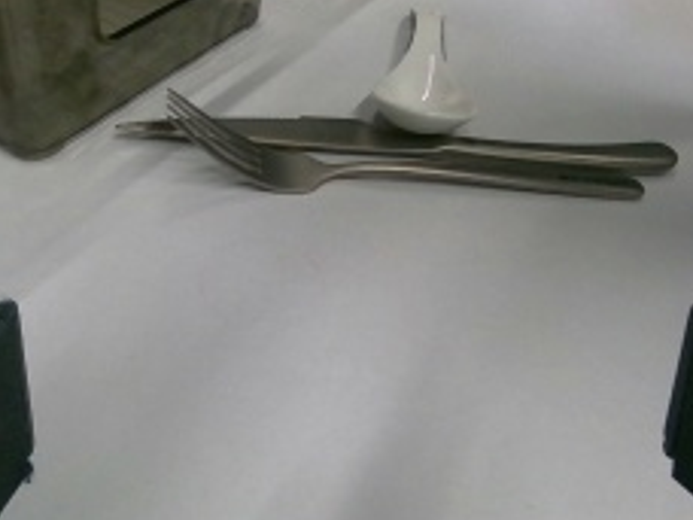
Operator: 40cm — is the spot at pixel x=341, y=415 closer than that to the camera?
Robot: Yes
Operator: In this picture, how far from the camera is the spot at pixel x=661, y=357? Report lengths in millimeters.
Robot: The spot at pixel x=661, y=357 sits about 218mm away.
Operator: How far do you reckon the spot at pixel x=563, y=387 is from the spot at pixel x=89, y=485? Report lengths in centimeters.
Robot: 13.6cm or so.
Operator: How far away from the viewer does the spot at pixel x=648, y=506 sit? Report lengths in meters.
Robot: I'd estimate 0.179m.
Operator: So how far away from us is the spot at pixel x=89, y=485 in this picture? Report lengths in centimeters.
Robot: It's roughly 15.2cm from the lens.
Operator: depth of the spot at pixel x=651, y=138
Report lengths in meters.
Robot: It's roughly 0.311m from the lens.
